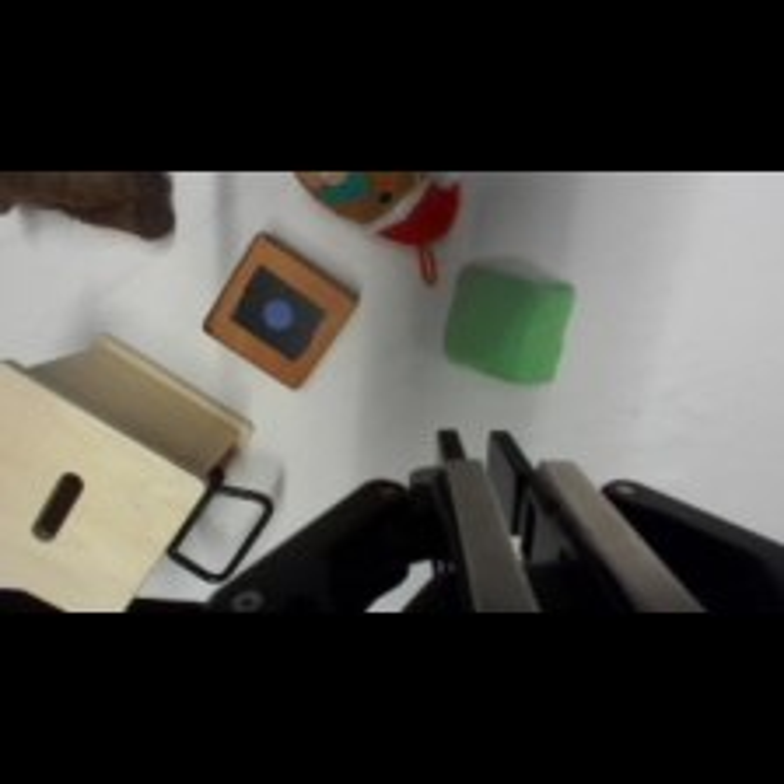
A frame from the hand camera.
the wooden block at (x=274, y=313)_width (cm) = 8.6
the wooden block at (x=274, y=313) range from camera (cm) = 32.6
